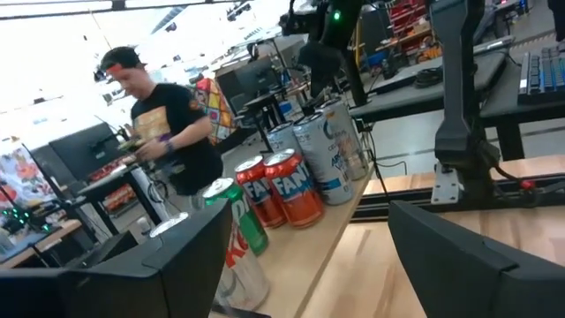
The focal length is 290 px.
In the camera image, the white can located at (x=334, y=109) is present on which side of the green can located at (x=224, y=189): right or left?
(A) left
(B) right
B
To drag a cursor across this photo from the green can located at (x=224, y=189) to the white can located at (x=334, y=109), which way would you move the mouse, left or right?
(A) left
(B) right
B
